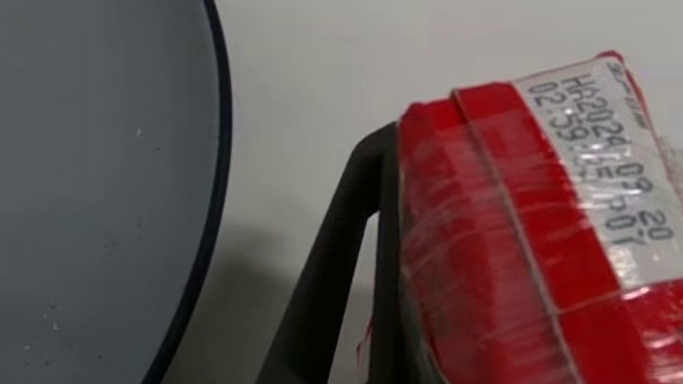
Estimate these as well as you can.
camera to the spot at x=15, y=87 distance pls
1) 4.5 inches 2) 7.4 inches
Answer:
2
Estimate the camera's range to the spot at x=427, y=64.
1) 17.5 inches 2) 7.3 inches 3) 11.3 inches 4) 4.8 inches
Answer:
2
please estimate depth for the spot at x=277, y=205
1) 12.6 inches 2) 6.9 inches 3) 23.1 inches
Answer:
2
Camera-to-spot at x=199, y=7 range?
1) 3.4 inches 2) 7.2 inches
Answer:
2
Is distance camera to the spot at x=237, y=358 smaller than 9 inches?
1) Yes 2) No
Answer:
1
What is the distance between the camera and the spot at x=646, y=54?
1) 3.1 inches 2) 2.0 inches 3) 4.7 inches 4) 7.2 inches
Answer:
4
